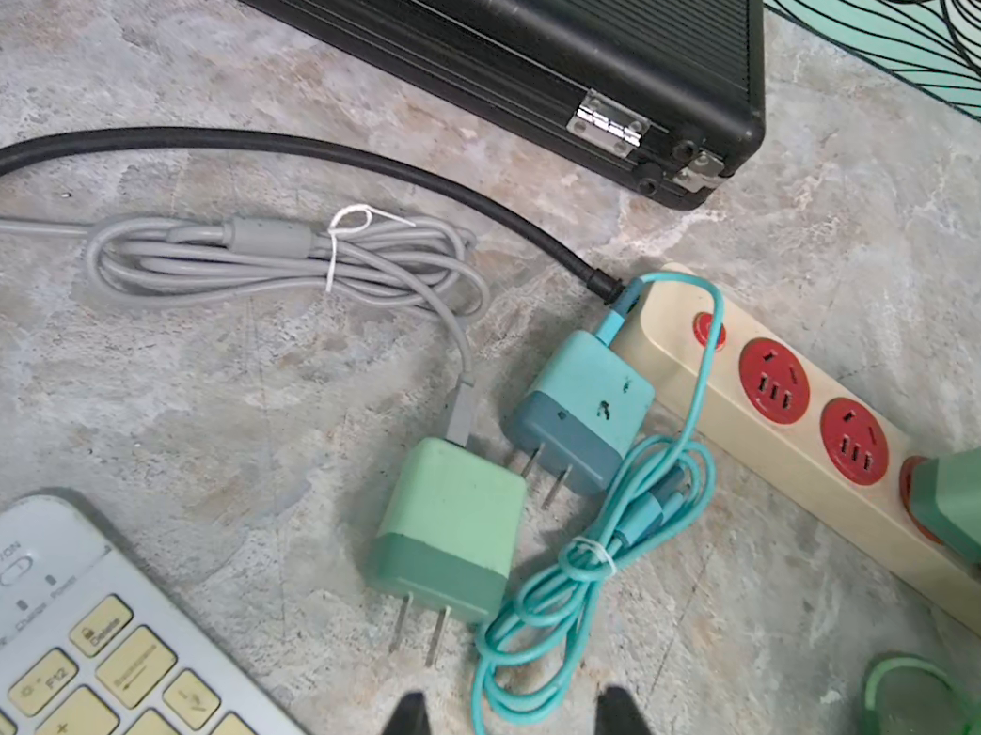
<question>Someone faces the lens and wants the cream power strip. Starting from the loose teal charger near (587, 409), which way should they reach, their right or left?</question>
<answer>left</answer>
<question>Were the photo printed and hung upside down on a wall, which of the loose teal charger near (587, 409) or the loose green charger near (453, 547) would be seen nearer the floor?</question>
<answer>the loose teal charger</answer>
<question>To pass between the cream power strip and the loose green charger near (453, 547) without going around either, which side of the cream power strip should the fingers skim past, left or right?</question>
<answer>left</answer>
